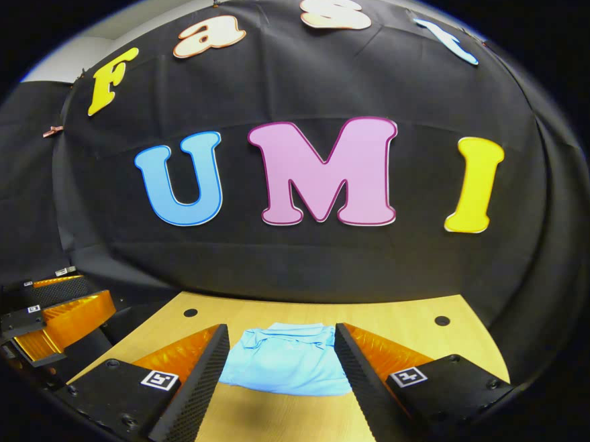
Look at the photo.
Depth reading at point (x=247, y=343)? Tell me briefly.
0.496m, roughly.
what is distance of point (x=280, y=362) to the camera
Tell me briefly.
0.415m, roughly.
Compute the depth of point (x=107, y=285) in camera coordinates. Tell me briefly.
Maybe 0.619m.
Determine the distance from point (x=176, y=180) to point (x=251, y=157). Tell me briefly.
I'd say 0.235m.
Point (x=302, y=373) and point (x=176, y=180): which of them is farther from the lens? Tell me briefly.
Looks like point (x=176, y=180).
